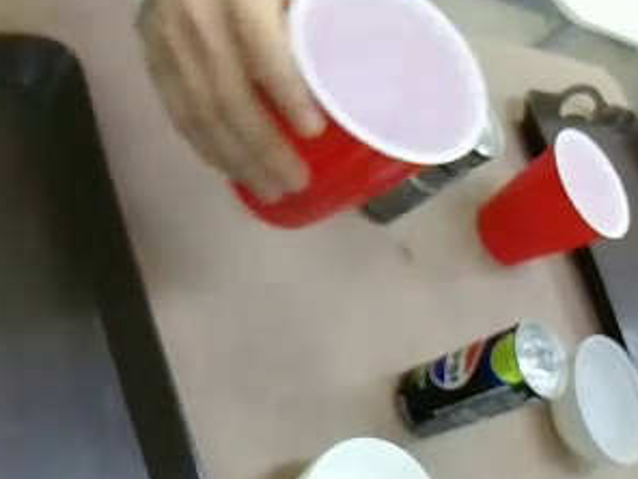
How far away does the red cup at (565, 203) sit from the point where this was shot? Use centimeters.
59.1
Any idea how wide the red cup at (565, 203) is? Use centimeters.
7.9
